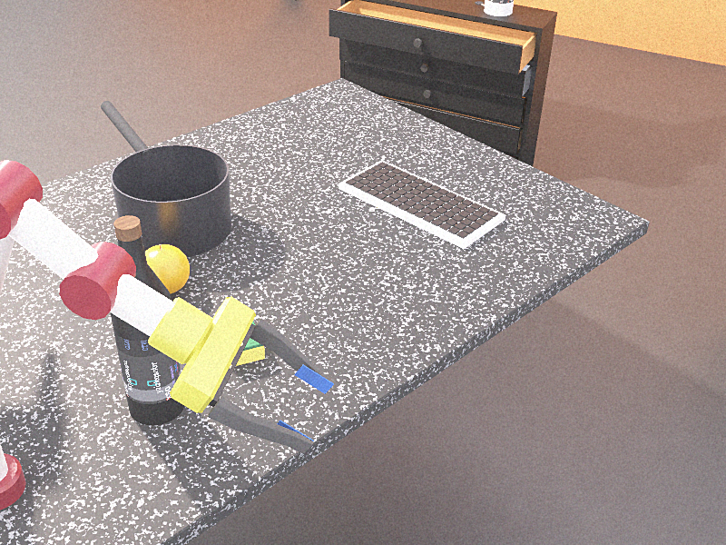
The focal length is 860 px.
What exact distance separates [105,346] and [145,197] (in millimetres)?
392

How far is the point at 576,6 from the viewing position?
397.1 centimetres

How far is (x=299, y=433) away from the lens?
0.822 metres

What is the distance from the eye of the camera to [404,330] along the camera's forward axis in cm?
133.0

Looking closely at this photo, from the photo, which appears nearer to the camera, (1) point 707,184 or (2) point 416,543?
(2) point 416,543

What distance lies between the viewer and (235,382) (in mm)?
1226

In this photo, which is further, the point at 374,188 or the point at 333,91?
the point at 333,91

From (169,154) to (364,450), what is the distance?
0.809m

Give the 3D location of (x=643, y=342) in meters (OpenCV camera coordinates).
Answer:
(0.745, 0.186, 2.272)

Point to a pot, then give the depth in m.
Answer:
(172, 182), 1.596 m

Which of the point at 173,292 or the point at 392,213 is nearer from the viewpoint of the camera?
the point at 173,292

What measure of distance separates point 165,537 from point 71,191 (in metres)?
0.846

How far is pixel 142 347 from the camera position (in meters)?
1.074

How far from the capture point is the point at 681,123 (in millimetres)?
3341

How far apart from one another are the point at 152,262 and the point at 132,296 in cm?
54.3

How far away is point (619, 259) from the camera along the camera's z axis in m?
2.581

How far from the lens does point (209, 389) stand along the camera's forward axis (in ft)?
2.595

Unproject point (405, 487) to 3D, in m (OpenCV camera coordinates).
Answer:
(0.092, 0.467, 1.863)
